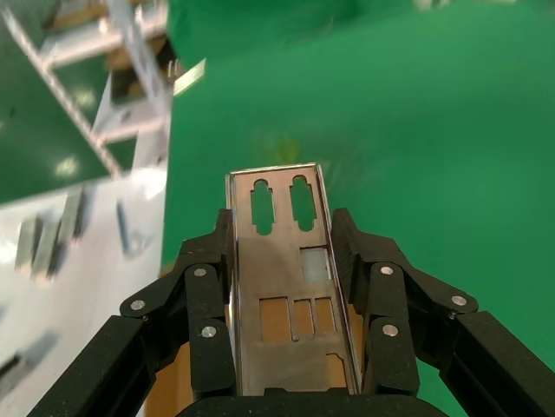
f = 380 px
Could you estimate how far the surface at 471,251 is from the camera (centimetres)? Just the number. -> 36
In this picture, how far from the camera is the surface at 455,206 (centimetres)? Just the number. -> 39
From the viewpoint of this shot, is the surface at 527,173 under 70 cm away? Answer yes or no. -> yes
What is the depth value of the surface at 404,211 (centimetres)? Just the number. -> 39
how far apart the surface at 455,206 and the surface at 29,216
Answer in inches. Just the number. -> 26
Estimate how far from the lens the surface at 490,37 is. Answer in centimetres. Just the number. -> 56
